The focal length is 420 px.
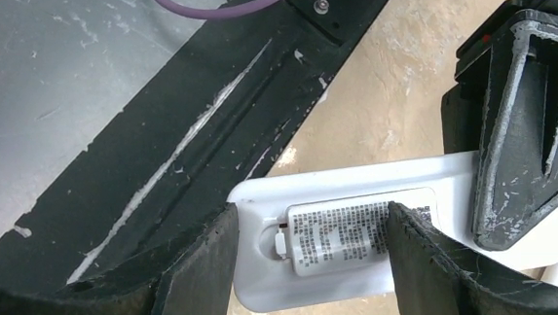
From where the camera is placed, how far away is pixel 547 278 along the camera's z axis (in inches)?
13.74

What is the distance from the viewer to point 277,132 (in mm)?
334

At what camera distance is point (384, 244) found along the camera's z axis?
15.0 cm

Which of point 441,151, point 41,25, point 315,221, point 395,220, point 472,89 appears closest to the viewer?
point 395,220

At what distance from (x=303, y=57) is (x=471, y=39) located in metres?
0.18

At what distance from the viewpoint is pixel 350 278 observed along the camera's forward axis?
154 mm

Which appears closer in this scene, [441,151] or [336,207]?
[336,207]

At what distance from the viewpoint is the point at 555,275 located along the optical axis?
346 millimetres

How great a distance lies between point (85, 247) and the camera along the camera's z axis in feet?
0.93

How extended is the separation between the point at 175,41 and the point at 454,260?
0.29 meters

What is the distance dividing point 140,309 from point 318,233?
90mm

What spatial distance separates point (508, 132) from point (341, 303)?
213mm

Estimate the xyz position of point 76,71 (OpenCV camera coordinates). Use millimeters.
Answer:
(-139, -60, 303)

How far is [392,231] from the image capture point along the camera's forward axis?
135 millimetres

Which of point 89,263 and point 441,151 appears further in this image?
point 441,151

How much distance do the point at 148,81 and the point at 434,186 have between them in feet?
0.76

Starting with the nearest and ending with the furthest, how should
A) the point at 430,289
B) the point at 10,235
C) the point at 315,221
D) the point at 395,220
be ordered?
the point at 430,289 < the point at 395,220 < the point at 315,221 < the point at 10,235

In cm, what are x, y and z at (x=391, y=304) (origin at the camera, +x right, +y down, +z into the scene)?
(8.9, 11.5, 32.8)

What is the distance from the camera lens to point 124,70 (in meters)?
0.31

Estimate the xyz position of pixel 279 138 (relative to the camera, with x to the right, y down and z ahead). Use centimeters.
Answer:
(0.1, -1.5, 33.3)

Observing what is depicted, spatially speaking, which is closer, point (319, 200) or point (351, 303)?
point (319, 200)

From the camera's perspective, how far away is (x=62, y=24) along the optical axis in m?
0.31

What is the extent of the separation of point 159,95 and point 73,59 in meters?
0.06
